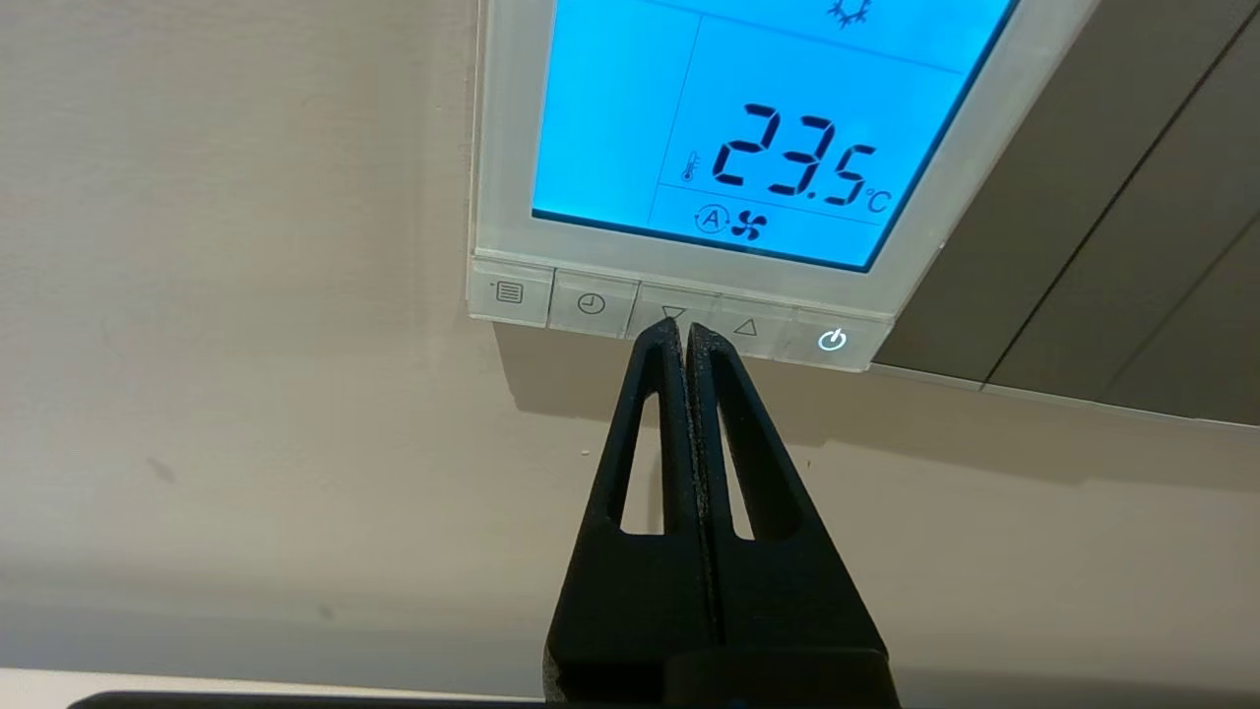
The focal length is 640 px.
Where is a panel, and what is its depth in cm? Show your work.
Location: (511, 118)
Edges: (475, 186), (979, 186)
Size in the image = 979 - 475 = 504 px
Real size ~ 8.7 cm
Depth = focal length * real size / size in the image = 640 * 8.7 / 504 = 11.0 cm
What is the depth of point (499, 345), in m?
0.155
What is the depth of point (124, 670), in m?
0.236
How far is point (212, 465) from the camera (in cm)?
18.5
